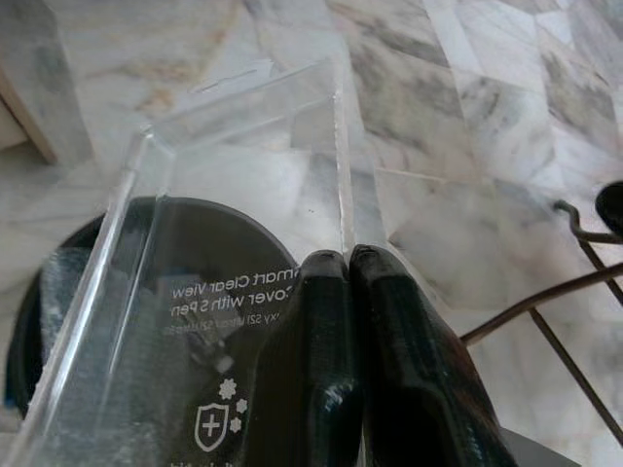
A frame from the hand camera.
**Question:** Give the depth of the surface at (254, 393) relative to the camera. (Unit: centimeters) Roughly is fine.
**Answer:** 6 centimeters

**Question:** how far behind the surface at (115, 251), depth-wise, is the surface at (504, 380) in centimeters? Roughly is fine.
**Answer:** 68 centimeters

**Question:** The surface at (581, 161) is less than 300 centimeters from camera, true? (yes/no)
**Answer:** yes

